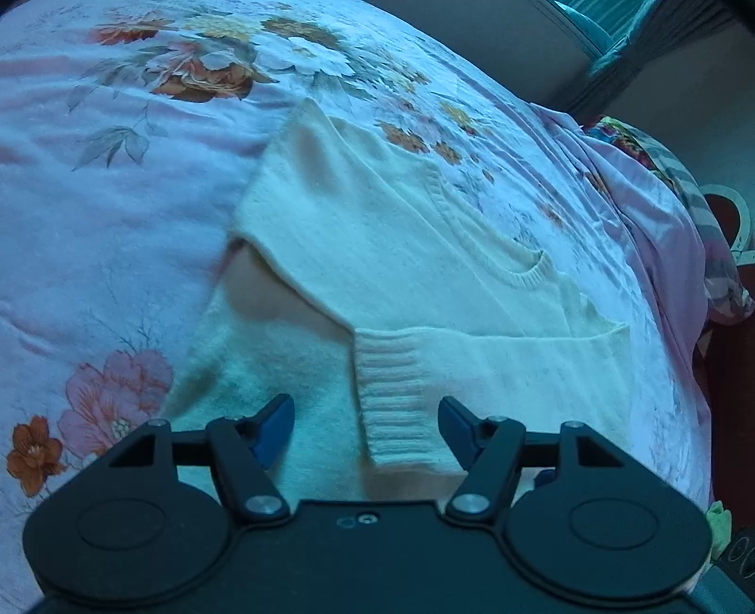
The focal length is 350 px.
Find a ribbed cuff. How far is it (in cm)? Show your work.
Location: (389, 376)
Endpoints: (380, 331), (405, 465)
Size in pixels = √((405 − 380)² + (465 − 331)²) = 136 px
Actual size ≈ 7.2 cm
Distance = focal length × actual size / size in pixels = 350 × 7.2 / 136 = 18.5 cm
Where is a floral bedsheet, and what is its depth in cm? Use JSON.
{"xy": [140, 114], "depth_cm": 18.6}
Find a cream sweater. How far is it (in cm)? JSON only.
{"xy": [373, 297], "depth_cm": 20.5}
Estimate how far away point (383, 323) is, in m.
0.199
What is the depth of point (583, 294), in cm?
38.3
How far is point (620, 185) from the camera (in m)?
0.644
